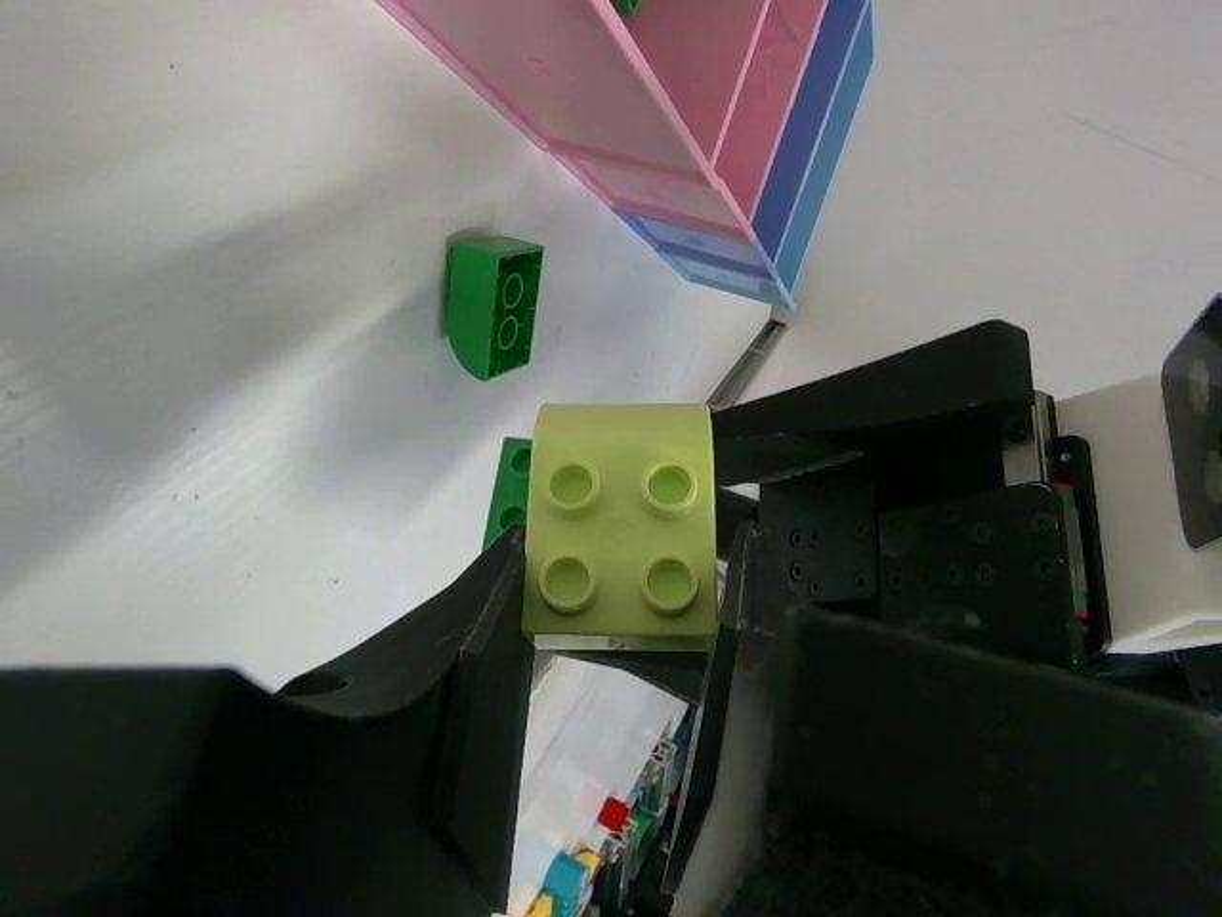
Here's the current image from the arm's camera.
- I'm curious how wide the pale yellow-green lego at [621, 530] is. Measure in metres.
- Approximately 0.031 metres.
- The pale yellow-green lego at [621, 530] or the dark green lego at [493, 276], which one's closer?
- The pale yellow-green lego.
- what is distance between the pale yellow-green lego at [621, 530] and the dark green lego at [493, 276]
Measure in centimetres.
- Approximately 16.2 centimetres.
